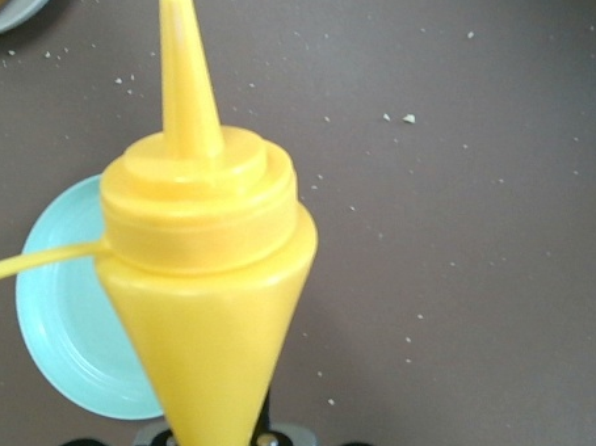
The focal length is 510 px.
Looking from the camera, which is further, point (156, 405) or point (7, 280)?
point (7, 280)

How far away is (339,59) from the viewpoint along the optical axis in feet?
1.33

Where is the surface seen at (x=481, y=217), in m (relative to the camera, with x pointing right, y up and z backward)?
(0.136, 0.005, -0.387)

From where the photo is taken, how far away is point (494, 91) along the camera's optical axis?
0.39 m

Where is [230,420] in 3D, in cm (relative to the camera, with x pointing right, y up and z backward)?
(-1.4, -4.1, -10.5)

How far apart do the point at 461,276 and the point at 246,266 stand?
325mm

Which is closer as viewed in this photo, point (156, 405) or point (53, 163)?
point (156, 405)

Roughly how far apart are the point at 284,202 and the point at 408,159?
31.8 centimetres

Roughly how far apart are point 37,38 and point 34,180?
0.427 feet

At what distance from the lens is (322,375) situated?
40.0cm

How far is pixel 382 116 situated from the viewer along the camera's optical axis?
1.313 ft

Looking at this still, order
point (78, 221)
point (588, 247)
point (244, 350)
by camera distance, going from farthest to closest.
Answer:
point (78, 221), point (588, 247), point (244, 350)

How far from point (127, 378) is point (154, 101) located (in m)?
0.23

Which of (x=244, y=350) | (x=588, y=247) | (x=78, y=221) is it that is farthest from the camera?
(x=78, y=221)

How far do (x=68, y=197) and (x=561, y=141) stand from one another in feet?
1.27

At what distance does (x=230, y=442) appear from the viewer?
10.7cm

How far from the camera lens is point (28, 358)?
0.44 m

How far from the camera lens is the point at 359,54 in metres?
0.41

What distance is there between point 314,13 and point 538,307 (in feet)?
0.93

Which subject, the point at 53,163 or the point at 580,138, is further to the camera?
the point at 53,163

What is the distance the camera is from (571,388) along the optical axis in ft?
1.23

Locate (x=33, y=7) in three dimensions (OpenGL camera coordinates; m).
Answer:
(-0.228, 0.186, -0.422)

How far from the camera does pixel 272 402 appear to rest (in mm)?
406
